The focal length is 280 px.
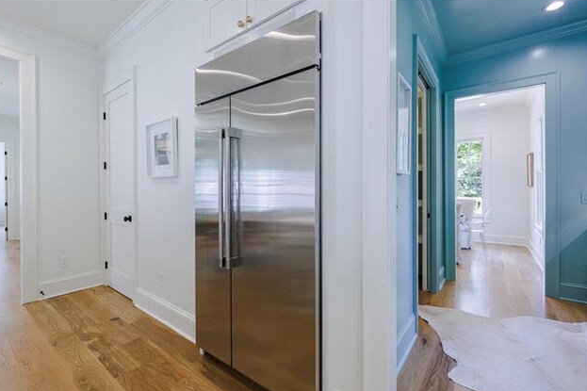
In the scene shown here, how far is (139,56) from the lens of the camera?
2917 millimetres

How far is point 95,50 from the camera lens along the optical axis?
11.5 feet

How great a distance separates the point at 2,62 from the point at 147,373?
14.8 feet

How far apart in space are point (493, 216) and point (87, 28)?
756cm

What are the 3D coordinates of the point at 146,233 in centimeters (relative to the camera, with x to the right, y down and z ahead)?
(-146, 37, 280)

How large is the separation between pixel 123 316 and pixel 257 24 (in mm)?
2783

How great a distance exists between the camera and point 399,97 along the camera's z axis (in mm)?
2011

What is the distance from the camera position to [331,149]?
1427 mm

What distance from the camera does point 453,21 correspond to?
2.86 m

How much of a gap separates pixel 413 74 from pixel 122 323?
10.9 feet

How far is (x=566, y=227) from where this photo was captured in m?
3.05

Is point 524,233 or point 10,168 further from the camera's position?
point 10,168

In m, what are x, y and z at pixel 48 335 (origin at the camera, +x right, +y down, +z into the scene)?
(-2.02, 1.16, 2.32)

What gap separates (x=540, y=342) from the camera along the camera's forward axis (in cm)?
222

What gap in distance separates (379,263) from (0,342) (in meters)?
2.97

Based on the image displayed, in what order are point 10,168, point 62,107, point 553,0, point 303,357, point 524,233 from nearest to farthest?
point 303,357 → point 553,0 → point 62,107 → point 524,233 → point 10,168

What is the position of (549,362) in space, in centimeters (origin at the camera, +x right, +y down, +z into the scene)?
(178, 116, 198)

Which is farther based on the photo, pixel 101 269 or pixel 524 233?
pixel 524 233

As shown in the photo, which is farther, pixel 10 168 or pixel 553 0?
pixel 10 168

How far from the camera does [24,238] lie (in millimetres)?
3025

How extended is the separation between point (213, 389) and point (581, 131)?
164 inches

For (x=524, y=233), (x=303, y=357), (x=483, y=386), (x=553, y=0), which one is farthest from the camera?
(x=524, y=233)

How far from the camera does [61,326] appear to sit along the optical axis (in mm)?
2481
